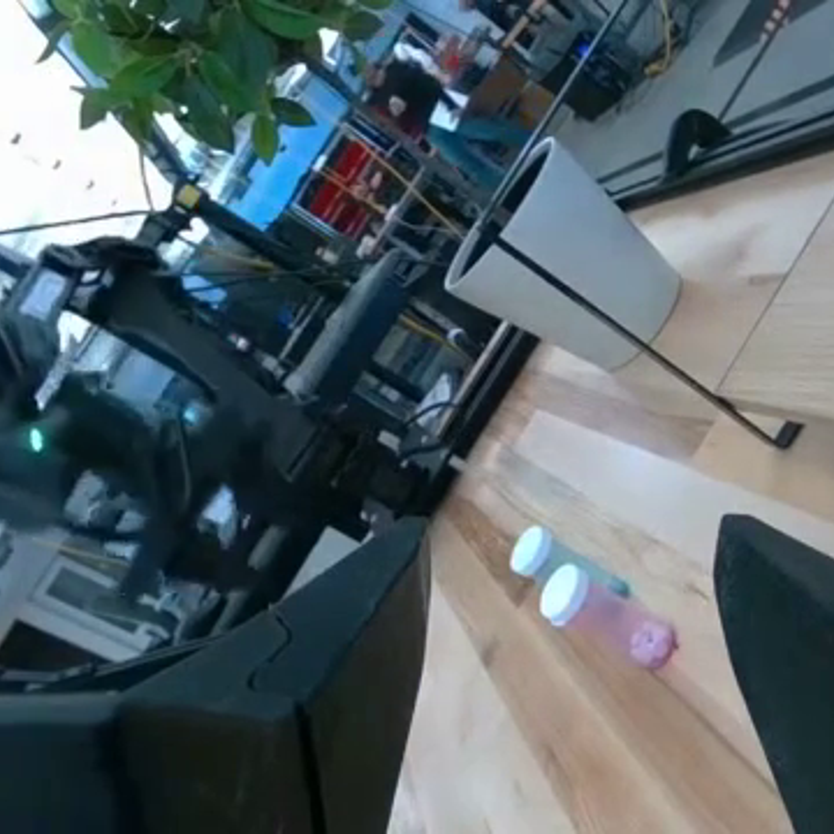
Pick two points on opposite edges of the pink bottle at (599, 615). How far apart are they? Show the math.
Real span ≈ 6.9 cm
Endpoints: (545, 584), (669, 657)
Span in pixels = √((669 − 545)² + (657 − 584)²) = 144 px
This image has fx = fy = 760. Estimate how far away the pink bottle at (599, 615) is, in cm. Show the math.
Depth = focal length × real span / span in pixels = 760 × 6.9 / 144 = 36.4 cm
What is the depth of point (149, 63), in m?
0.47
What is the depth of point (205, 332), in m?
0.74
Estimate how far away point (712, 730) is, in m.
0.30
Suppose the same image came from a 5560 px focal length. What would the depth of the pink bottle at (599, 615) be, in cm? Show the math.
Depth = focal length × real span / span in pixels = 5560 × 6.9 / 144 = 266.4 cm
